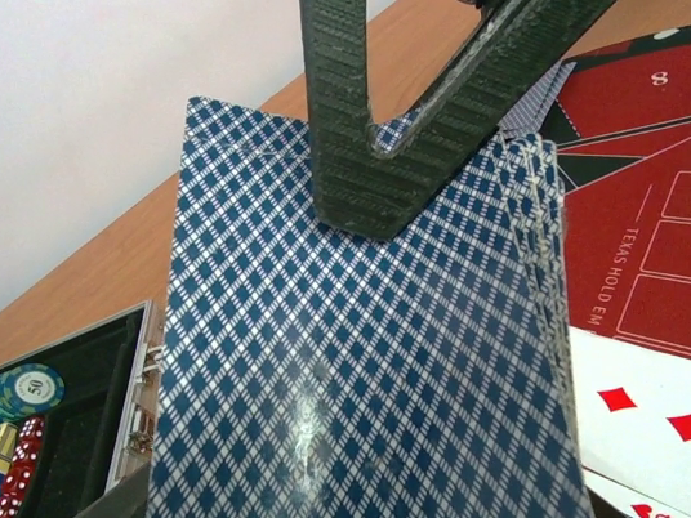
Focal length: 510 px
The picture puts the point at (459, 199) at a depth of 7.9 cm.
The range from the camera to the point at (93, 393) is 34.1 cm.
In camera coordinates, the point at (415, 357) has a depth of 6.9 cm.
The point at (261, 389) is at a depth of 6.9 cm.
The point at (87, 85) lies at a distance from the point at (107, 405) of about 35.4 cm.
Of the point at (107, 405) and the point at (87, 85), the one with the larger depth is the point at (87, 85).
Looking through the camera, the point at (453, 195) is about 8.0 cm away.
